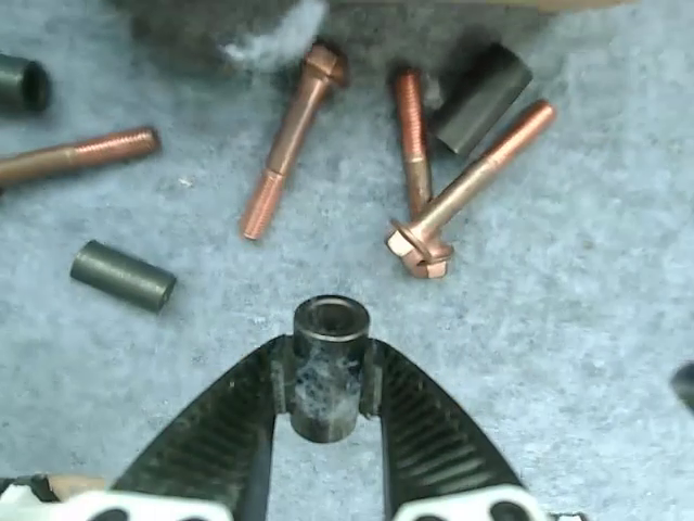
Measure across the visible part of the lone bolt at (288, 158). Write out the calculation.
True size ≈ 7.3 cm
Endpoints: (257, 239), (331, 50)
Size in the image = √((331 − 257)² + (239 − 50)²) = 203 px
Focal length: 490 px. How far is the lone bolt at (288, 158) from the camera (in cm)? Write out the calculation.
Distance from the camera = focal length × true size / size in the image = 490 × 7.3 / 203 = 17.6 cm
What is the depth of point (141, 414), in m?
0.231
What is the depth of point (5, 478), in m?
0.248
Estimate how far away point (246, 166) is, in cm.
18.2
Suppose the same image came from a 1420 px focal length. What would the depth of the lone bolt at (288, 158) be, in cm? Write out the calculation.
Distance from the camera = focal length × true size / size in the image = 1420 × 7.3 / 203 = 51.1 cm
